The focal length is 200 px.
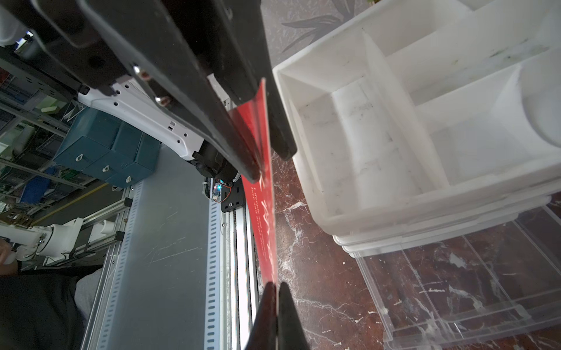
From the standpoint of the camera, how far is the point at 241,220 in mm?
490

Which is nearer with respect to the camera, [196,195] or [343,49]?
[343,49]

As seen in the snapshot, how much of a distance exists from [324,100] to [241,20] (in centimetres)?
19.2

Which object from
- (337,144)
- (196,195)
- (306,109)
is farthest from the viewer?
(196,195)

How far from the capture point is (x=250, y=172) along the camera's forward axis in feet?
0.29

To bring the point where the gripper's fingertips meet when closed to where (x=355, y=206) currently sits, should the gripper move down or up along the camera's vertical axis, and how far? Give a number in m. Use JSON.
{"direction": "up", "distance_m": 0.024}

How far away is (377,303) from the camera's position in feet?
1.02

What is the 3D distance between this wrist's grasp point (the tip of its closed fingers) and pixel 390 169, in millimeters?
150

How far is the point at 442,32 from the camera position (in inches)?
6.23

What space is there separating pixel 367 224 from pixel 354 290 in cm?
22.5

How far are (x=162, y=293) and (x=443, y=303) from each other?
58.9 cm

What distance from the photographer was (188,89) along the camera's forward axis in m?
0.07

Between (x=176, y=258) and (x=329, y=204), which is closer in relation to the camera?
(x=329, y=204)

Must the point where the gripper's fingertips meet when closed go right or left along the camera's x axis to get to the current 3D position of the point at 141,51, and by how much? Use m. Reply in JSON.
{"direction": "left", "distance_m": 0.044}

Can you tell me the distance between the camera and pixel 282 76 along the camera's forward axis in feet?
0.74

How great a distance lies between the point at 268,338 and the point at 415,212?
0.15 meters

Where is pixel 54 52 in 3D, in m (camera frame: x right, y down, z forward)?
(-0.094, -0.049, 0.084)

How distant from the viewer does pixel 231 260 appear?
458 millimetres

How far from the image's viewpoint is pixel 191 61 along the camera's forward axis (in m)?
0.07

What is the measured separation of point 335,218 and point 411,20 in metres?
0.20

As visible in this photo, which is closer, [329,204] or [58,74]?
[329,204]

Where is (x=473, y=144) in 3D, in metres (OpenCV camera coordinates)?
(0.161, -0.024, 0.159)

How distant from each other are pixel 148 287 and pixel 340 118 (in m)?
0.63

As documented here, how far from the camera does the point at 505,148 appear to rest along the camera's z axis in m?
0.15

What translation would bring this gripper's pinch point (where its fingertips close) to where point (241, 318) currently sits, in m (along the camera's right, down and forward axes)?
(-0.065, 0.216, 0.300)

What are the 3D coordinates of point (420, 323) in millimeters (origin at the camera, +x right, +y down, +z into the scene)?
(208, 194, 278)

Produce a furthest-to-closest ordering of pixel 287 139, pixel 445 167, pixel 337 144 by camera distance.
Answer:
1. pixel 337 144
2. pixel 445 167
3. pixel 287 139
